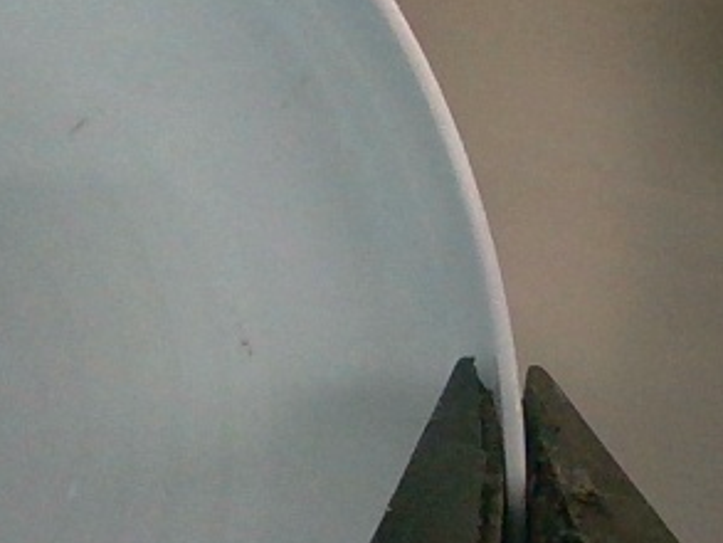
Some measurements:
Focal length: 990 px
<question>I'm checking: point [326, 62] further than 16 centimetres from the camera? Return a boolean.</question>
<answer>False</answer>
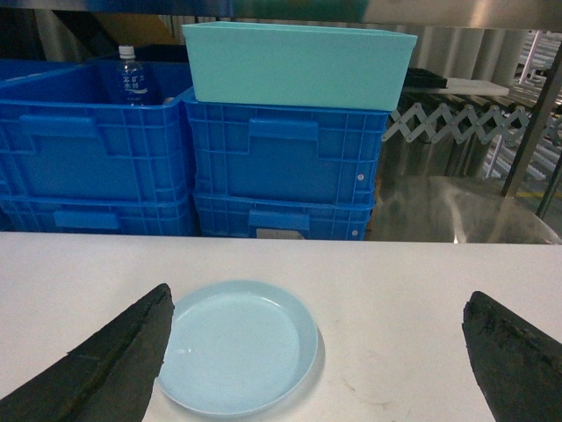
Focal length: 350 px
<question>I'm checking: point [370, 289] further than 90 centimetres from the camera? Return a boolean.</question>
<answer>False</answer>
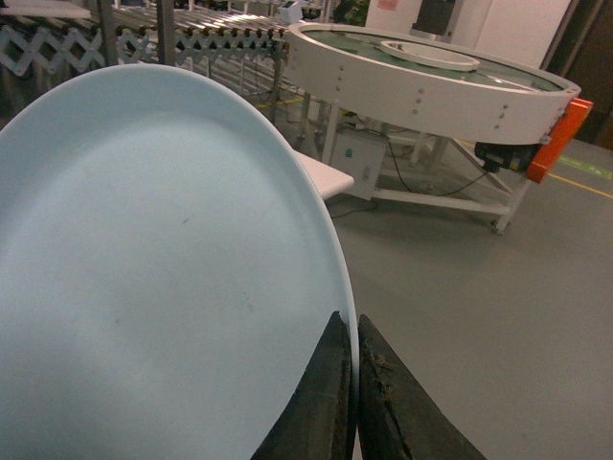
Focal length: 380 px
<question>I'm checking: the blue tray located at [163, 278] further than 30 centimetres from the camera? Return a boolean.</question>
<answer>False</answer>
